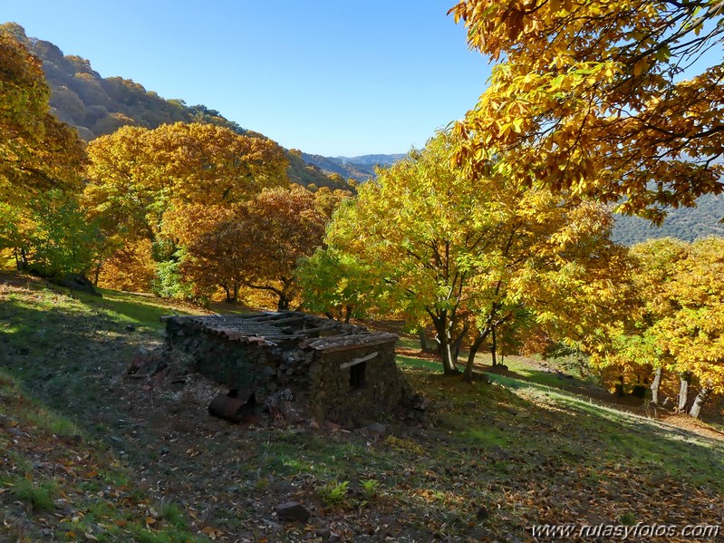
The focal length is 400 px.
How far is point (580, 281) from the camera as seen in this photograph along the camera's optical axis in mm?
10961

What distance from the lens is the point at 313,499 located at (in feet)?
20.9

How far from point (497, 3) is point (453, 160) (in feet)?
5.23

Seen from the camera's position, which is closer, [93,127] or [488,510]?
[488,510]

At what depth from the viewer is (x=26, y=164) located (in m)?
14.9

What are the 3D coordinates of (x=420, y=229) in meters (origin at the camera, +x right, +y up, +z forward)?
(1.99, 1.41, 13.48)

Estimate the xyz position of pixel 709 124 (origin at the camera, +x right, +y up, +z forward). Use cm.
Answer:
(450, 190, 518)

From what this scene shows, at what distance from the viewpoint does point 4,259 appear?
2341 centimetres

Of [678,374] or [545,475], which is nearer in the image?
[545,475]

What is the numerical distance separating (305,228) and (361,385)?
13535 millimetres

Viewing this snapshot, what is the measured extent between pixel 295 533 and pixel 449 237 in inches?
383

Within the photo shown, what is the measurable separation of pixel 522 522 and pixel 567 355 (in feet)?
103

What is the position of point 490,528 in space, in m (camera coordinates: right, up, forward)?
(2.04, -4.09, 6.35)

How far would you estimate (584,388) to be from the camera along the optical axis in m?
33.5

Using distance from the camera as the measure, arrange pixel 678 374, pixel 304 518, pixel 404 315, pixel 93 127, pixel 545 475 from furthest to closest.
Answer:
pixel 93 127 → pixel 678 374 → pixel 404 315 → pixel 545 475 → pixel 304 518

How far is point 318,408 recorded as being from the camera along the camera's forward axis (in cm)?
949

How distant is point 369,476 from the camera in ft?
23.9

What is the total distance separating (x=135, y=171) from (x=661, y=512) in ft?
120

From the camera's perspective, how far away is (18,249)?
2152 centimetres

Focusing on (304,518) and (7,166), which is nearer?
(304,518)

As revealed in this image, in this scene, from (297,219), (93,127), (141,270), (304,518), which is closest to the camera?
(304,518)

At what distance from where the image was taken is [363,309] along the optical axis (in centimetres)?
1630

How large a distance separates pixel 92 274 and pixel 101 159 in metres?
9.37
